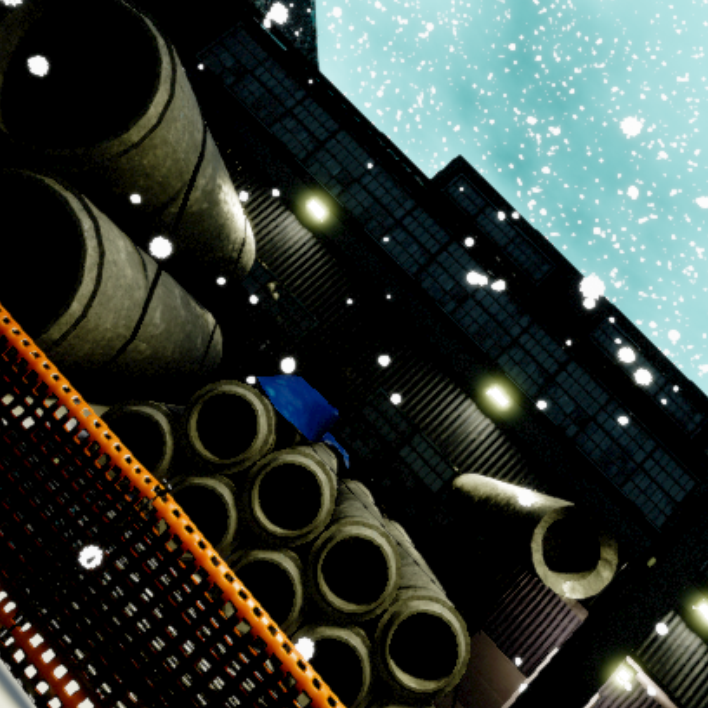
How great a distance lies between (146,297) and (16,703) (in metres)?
4.16

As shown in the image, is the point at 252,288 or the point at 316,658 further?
the point at 252,288

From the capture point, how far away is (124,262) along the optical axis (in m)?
5.84

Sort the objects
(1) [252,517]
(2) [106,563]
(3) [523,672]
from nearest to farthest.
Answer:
(2) [106,563] < (1) [252,517] < (3) [523,672]

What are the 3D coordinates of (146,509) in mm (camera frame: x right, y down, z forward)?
(-1187, 878, 3300)

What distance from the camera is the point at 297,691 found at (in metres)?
3.14

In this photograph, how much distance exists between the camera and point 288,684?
20.1 feet

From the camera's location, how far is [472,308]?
42.0 ft

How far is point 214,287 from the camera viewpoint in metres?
10.2

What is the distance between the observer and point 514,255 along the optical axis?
52.9ft

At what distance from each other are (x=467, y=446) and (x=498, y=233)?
7.12 m

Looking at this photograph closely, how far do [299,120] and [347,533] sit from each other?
10497 mm

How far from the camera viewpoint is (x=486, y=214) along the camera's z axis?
16283 millimetres

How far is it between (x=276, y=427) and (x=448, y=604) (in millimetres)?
2853

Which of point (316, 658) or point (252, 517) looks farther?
point (316, 658)

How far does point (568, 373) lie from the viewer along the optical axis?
12648 mm

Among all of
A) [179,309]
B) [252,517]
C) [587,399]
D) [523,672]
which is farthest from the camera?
[523,672]

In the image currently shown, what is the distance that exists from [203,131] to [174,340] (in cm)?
285

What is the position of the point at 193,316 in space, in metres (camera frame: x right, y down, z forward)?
(-2.47, -0.61, 8.66)

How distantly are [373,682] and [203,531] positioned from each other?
284 cm

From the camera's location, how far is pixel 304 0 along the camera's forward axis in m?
25.4

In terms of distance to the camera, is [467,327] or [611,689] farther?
[611,689]

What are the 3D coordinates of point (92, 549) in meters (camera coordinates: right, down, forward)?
(-1.47, 1.09, 3.26)
